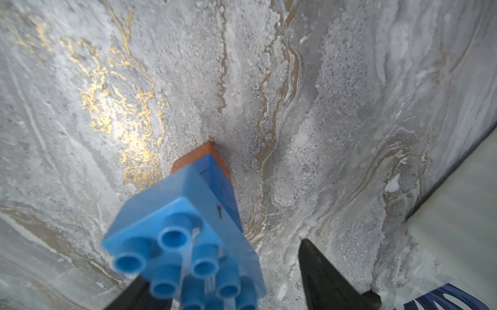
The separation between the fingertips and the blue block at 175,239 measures 5.3 cm.
